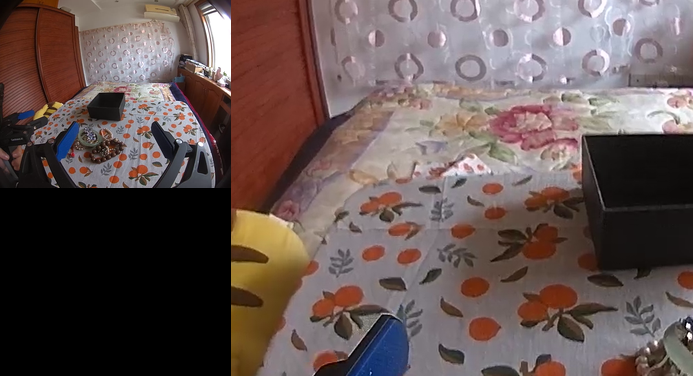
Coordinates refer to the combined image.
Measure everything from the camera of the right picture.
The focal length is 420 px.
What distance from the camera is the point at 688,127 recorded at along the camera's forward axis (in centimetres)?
111.6

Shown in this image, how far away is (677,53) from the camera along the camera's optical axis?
1947mm

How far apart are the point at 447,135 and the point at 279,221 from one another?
2.331 ft

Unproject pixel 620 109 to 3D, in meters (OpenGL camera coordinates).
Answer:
(0.493, 0.253, -1.258)

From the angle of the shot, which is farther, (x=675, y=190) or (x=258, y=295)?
(x=258, y=295)

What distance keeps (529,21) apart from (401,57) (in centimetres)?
70.1

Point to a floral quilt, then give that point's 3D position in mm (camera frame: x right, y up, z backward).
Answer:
(525, 128), at (181, 172, -1214)

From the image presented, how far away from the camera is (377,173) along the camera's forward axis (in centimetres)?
98.6

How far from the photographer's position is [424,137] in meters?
1.202

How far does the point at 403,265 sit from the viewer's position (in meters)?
0.347

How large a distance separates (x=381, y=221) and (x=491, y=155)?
72.2cm

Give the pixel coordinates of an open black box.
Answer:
[670,197]

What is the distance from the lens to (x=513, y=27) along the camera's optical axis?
6.719 ft

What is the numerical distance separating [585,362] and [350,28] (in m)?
2.239

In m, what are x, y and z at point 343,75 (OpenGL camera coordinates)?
(-0.689, 0.613, -2.267)

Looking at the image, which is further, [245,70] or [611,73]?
[611,73]

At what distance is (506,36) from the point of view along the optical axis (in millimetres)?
2074

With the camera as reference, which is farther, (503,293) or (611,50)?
(611,50)

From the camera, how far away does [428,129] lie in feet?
4.110
